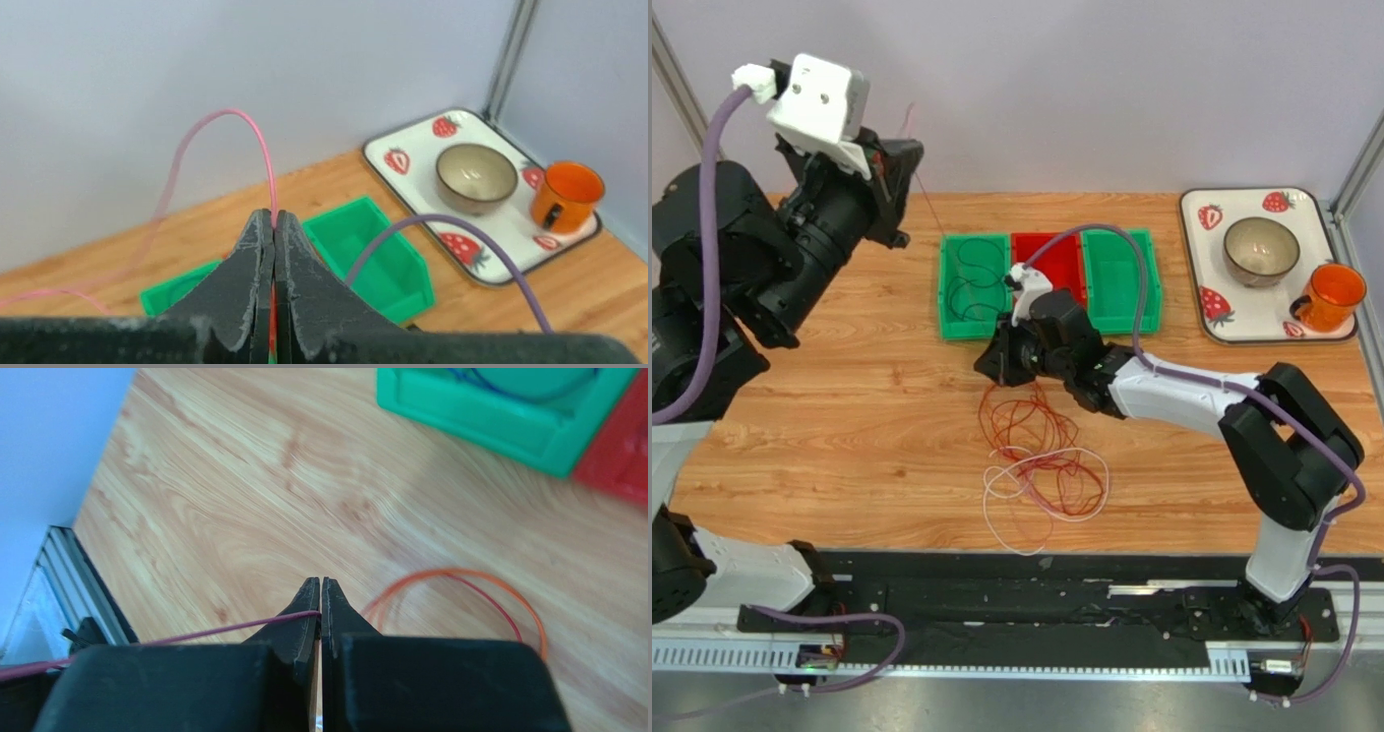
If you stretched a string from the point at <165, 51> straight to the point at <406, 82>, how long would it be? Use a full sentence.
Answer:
Between the point at <165, 51> and the point at <406, 82>, the distance is 45 centimetres.
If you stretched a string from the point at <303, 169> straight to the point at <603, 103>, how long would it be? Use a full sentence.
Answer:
Between the point at <303, 169> and the point at <603, 103>, the distance is 51 centimetres.
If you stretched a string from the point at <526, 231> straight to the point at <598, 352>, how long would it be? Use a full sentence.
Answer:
Between the point at <526, 231> and the point at <598, 352>, the distance is 90 centimetres.
